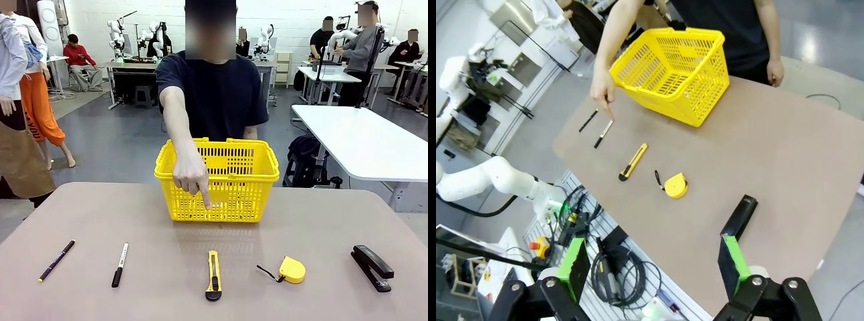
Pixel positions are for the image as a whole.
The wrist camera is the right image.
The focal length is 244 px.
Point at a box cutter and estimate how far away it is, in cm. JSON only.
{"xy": [633, 162], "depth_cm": 78.0}
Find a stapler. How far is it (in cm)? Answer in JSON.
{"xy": [740, 215], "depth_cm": 49.7}
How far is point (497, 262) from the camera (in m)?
1.09
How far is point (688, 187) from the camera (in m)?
0.65
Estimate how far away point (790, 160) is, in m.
0.52
